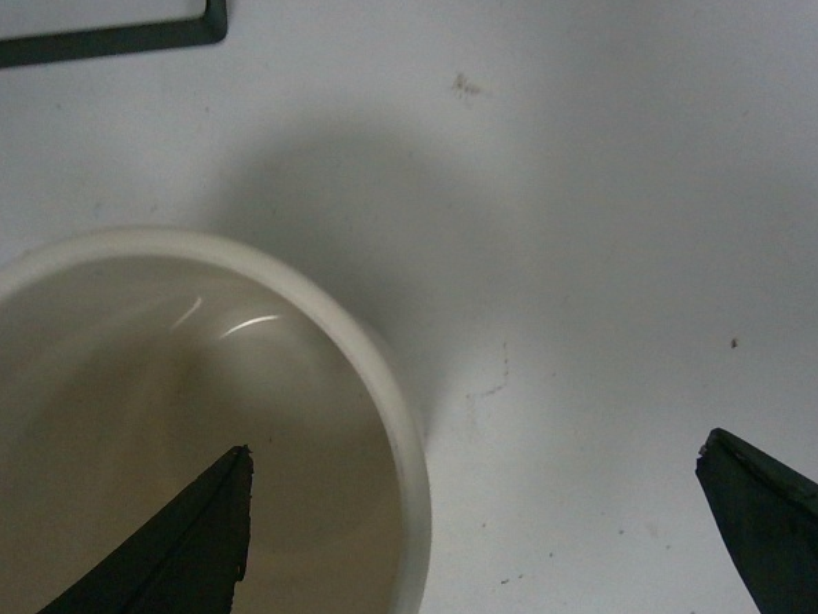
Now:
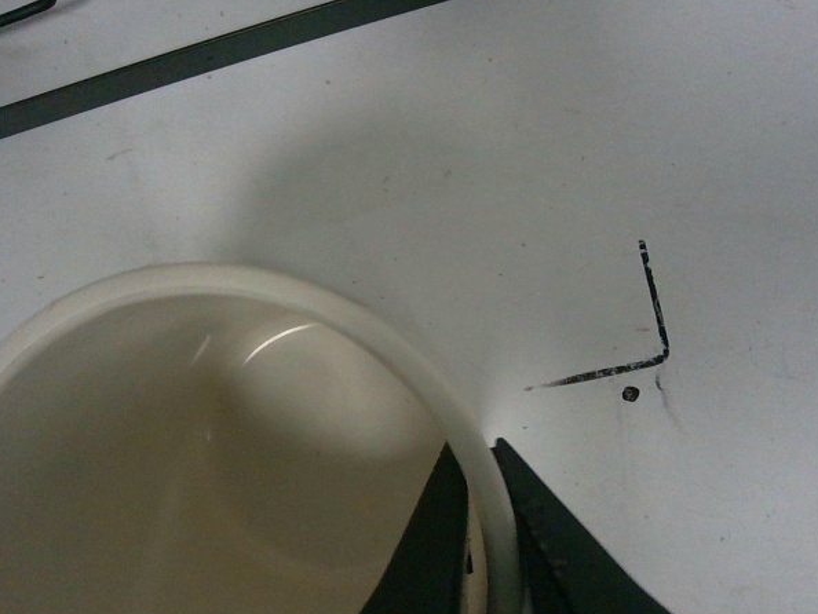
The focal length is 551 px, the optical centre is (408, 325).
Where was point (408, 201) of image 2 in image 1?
[117, 228]
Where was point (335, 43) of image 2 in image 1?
[73, 69]
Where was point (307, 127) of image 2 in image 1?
[36, 144]
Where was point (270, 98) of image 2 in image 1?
[6, 111]
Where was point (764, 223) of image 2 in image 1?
[423, 293]
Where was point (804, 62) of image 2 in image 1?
[474, 155]
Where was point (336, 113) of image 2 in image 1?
[65, 135]
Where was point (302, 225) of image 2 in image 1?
[18, 235]
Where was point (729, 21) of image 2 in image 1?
[417, 107]
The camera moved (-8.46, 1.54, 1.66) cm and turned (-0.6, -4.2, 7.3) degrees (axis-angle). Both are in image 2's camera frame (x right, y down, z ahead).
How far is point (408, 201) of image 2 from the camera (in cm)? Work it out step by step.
Match in image 1: (117, 228)
Lens distortion: small
With the camera's turn undone = (117, 228) rotated by (0.6, 4.2, -7.3) degrees = (157, 260)
Parallax in x = 157 − 408 = -251 px
Pixels from centre = 157 − 408 = -251 px
Depth = (focal length × move right − pixels from centre × move ahead) ÷ parallax = (551 × (-8.46) − (-251) × 1.66) ÷ (-251) = (-4661.46 − (-416.66)) ÷ (-251) = -4244.8 ÷ (-251) = 16.9 cm
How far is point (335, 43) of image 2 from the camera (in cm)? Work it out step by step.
Match in image 1: (73, 69)
Lens distortion: small
With the camera's turn undone = (73, 69) rotated by (0.6, 4.2, -7.3) degrees = (96, 114)
Parallax in x = 96 − 335 = -239 px
Pixels from centre = 96 − 408 = -312 px
Depth = (focal length × move right − pixels from centre × move ahead) ÷ parallax = (551 × (-8.46) − (-312) × 1.66) ÷ (-239) = (-4661.46 − (-517.92)) ÷ (-239) = -4143.54 ÷ (-239) = 17.3 cm
